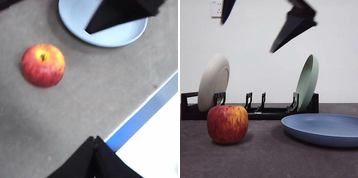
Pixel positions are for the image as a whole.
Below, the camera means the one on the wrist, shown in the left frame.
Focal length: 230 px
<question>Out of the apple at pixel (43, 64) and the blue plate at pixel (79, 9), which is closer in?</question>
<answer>The apple</answer>
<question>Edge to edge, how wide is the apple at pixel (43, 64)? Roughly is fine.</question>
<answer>About 78 millimetres</answer>
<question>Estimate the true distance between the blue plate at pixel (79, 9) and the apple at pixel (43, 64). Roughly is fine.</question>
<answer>About 193 millimetres</answer>
